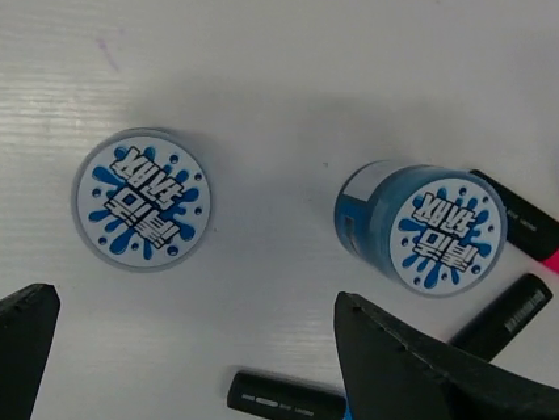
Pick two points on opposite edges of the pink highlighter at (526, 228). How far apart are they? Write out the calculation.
Real size ≈ 2.6 cm
Endpoints: (515, 246), (539, 210)
Size in the image = √((539 − 515)² + (246 − 210)²) = 43 px
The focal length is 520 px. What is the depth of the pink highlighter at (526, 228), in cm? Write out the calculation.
Distance = focal length × real size ÷ size in the image = 520 × 2.6 ÷ 43 = 31.4 cm
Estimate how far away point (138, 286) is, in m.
0.307
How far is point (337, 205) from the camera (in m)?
0.306
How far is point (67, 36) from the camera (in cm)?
27.2
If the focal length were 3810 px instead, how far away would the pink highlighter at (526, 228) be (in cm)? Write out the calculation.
Distance = focal length × real size ÷ size in the image = 3810 × 2.6 ÷ 43 = 230.4 cm
